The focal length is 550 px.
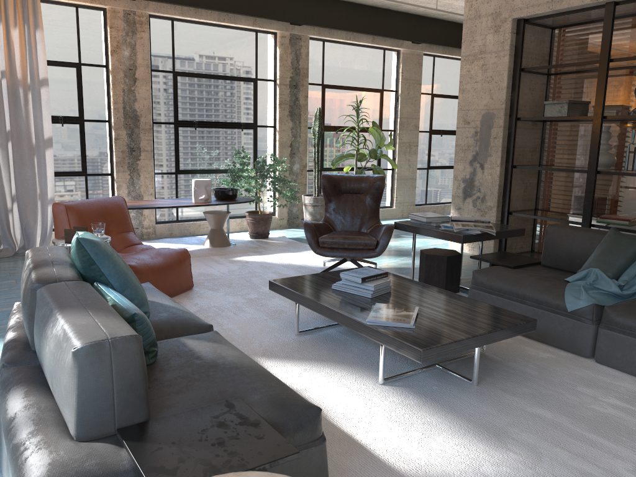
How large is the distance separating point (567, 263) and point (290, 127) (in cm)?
470

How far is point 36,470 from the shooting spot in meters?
1.54

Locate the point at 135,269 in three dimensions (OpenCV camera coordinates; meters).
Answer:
(-1.35, 0.23, 4.07)

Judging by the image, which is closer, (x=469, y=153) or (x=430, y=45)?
(x=469, y=153)

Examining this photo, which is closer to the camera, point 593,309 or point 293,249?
point 593,309

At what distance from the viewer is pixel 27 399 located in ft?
6.32

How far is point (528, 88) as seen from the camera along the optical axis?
6078mm

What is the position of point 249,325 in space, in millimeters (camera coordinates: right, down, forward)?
(-470, 599, 3808)

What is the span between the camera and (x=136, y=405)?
1.75m

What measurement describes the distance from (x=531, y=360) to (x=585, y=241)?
3.67 ft

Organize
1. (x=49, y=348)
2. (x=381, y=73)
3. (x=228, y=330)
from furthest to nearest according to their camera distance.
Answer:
1. (x=381, y=73)
2. (x=228, y=330)
3. (x=49, y=348)

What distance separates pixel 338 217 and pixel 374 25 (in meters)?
3.93

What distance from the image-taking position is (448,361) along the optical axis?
3.21 metres

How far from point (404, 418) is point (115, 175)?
16.8 ft

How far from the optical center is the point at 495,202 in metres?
6.11

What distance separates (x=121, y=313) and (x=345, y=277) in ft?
5.42

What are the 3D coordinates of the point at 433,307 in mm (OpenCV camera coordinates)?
(689, 410, 3293)

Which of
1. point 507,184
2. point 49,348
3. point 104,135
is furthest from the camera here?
point 104,135

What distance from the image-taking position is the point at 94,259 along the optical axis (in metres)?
2.55

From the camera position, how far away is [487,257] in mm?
4384

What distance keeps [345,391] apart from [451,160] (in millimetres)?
7667

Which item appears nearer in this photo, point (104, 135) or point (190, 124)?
point (104, 135)

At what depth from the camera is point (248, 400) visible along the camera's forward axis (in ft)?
6.42
